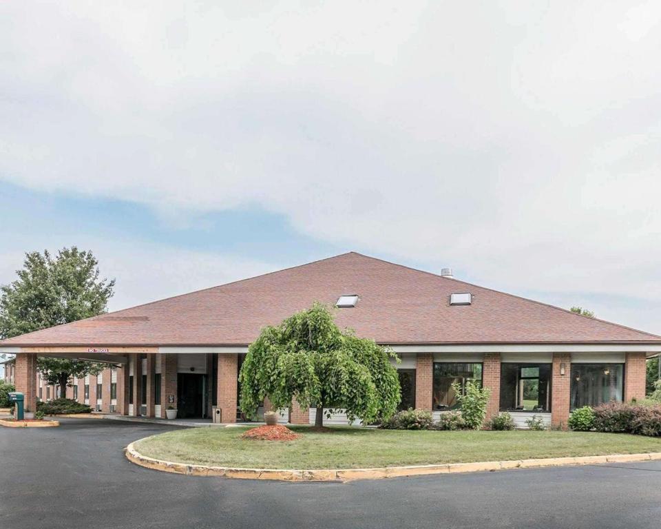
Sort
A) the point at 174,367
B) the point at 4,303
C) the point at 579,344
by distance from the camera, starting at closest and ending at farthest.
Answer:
1. the point at 579,344
2. the point at 174,367
3. the point at 4,303

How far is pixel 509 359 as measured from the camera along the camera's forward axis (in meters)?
23.6

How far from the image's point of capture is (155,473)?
42.0 ft

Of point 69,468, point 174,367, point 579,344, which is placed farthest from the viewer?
point 174,367

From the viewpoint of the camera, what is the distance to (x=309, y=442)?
16047 mm

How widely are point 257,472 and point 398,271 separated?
63.4 ft

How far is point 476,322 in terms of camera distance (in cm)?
2473

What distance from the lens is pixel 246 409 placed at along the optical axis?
19.7m

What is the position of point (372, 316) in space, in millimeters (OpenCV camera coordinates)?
(1625, 2028, 26516)

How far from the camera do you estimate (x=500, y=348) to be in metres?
22.9

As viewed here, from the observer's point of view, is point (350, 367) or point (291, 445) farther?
point (350, 367)

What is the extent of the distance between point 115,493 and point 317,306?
9.97 meters

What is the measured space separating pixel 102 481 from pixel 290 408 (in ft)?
29.2

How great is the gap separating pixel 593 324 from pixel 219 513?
1828 centimetres

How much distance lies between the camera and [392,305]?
2745 centimetres

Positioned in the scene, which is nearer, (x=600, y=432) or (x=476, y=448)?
(x=476, y=448)

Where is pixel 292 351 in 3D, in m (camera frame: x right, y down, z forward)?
(-1.08, 2.46, 19.23)

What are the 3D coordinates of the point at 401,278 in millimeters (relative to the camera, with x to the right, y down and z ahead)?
(3132, 626, 30172)

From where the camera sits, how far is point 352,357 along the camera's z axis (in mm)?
19500

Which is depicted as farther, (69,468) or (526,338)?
(526,338)

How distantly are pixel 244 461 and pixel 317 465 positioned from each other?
1518mm

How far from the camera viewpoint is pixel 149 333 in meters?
27.1

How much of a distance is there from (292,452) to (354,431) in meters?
5.68
